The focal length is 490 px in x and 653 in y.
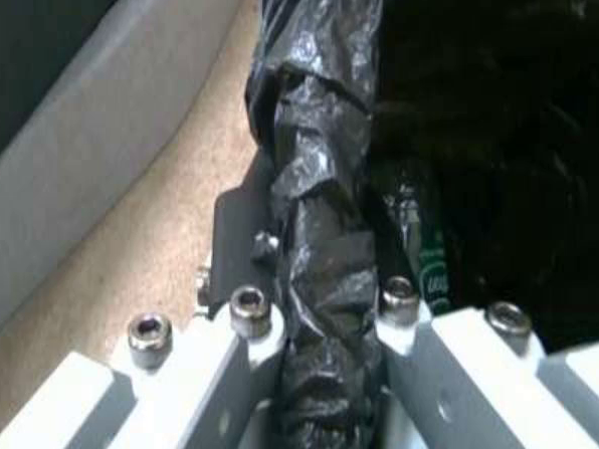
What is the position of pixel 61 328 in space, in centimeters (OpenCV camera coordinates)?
(-29.3, 9.8, 57.3)

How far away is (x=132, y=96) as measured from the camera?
2.008 ft

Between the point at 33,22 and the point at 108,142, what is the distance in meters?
0.150

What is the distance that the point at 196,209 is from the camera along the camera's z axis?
62.2 cm

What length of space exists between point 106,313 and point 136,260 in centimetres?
6.3

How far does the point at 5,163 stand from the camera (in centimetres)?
50.5

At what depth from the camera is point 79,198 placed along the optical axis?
0.605m

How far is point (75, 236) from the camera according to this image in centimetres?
62.3

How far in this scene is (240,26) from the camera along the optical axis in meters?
0.779

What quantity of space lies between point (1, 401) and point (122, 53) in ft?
1.128

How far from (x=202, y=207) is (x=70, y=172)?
0.169 m

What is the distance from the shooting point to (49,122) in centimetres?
53.1

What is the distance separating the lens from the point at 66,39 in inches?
21.10

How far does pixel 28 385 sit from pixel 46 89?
262mm

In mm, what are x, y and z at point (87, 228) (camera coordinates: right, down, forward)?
(-288, 5, 634)

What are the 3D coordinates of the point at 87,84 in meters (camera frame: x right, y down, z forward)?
(-0.254, -0.126, 0.553)

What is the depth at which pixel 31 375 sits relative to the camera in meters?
0.548

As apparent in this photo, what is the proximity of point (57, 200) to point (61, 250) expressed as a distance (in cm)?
6.1
